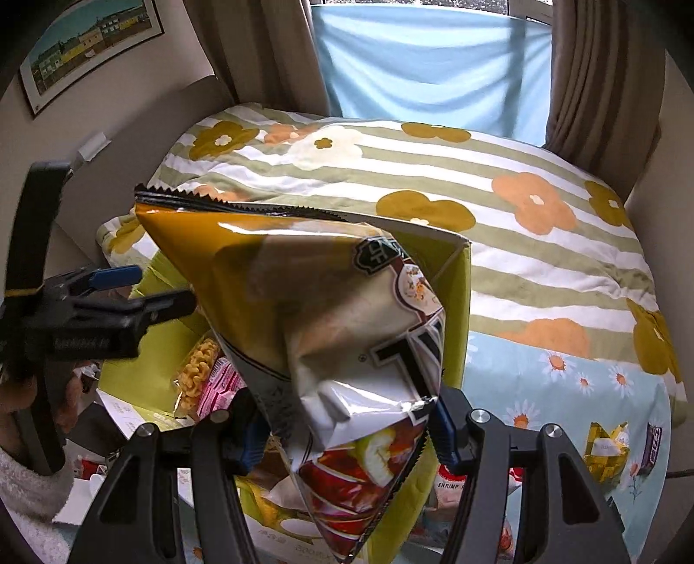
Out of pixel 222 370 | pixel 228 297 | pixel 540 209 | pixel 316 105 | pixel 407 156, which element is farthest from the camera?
pixel 316 105

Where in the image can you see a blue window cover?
(425,60)

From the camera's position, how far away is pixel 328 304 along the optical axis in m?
0.074

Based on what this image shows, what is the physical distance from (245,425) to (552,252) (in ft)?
2.324

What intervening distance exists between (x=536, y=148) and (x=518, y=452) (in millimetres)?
1115

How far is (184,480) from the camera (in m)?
0.136

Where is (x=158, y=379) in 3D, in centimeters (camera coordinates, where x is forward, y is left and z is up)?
(24.4, 22.2, -9.8)

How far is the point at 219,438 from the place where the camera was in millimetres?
68

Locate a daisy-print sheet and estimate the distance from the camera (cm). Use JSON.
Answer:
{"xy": [541, 390], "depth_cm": 22.3}

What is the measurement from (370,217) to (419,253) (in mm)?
49

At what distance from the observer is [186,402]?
0.693 feet

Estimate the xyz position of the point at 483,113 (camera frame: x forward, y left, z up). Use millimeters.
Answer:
(898, -630, 844)

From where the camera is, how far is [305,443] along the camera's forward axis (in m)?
0.072

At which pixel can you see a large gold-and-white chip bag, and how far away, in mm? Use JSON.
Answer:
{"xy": [312, 313], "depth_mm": 74}

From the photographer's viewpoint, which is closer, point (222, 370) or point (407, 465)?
point (407, 465)

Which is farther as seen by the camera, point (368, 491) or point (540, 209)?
point (540, 209)

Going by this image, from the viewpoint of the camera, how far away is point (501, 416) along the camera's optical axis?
219mm

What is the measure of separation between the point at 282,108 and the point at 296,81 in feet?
0.650

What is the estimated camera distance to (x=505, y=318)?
1.446 feet

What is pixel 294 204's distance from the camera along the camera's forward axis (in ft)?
2.333
